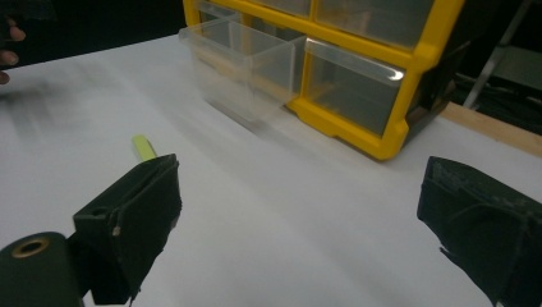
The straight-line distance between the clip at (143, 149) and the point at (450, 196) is 30 centimetres.
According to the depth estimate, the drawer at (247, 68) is 27 centimetres from the camera.
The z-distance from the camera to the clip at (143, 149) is 30 centimetres.
